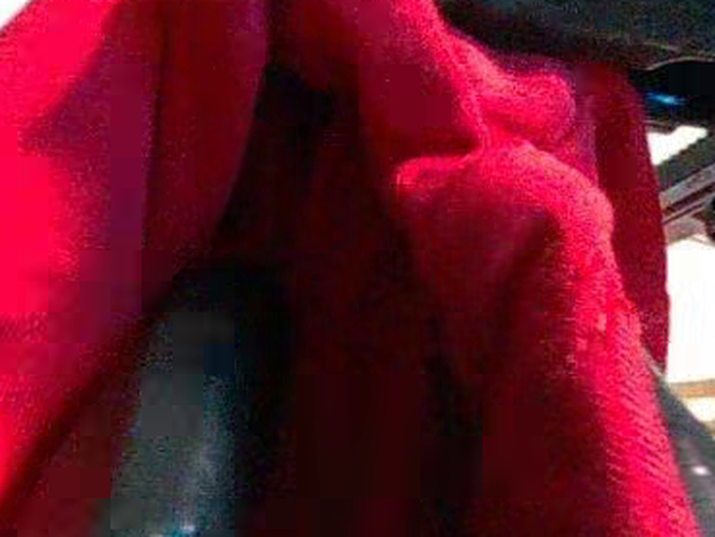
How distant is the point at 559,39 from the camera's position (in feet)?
0.252

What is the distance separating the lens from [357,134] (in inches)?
2.96

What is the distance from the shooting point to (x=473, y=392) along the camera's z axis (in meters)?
0.063

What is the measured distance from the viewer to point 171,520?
61mm

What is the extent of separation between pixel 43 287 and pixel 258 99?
2.8cm

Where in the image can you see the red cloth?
(411,334)

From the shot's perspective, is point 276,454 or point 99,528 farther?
point 276,454

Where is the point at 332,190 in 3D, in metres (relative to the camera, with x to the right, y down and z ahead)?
(-0.003, -0.008, 0.080)

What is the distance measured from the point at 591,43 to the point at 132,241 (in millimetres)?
49

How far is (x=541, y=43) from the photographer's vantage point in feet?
0.253

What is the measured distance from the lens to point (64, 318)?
0.076 metres

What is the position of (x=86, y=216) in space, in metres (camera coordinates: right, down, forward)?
(-0.027, -0.005, 0.076)

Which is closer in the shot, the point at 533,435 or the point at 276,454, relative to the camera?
the point at 533,435

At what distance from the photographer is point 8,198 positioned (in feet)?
0.242

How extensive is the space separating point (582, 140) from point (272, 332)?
0.037 m

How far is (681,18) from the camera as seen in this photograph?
0.078 metres
